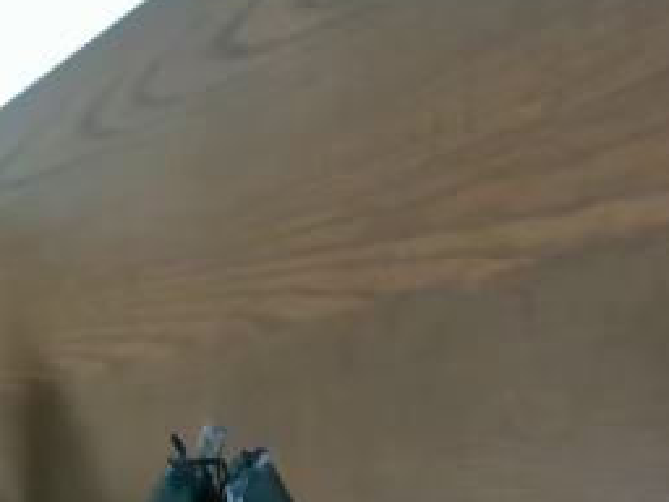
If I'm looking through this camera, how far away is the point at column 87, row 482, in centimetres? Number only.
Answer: 66.7
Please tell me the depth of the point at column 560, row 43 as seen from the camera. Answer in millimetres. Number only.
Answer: 475
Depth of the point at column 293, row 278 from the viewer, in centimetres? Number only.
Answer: 56.5
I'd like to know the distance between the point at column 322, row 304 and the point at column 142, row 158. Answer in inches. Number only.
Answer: 10.4
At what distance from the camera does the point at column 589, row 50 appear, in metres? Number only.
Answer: 0.462
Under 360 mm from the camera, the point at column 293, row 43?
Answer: no
